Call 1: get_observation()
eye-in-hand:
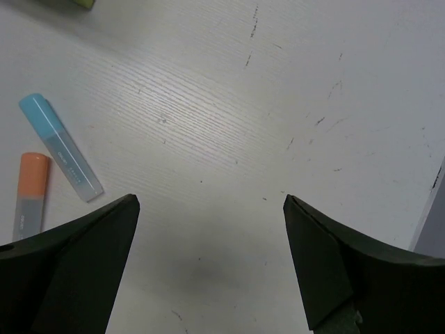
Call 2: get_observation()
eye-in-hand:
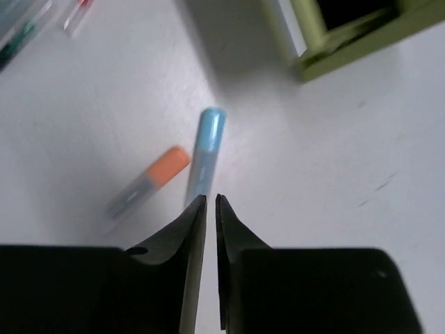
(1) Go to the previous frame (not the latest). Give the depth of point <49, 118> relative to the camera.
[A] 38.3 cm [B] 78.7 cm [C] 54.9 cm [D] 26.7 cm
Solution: [D] 26.7 cm
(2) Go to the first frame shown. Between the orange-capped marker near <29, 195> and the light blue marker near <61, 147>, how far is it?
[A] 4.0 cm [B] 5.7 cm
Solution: [B] 5.7 cm
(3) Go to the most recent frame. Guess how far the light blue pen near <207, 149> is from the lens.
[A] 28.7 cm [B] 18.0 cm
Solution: [A] 28.7 cm
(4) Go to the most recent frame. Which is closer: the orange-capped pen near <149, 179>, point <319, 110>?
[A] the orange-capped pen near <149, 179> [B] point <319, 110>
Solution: [A] the orange-capped pen near <149, 179>
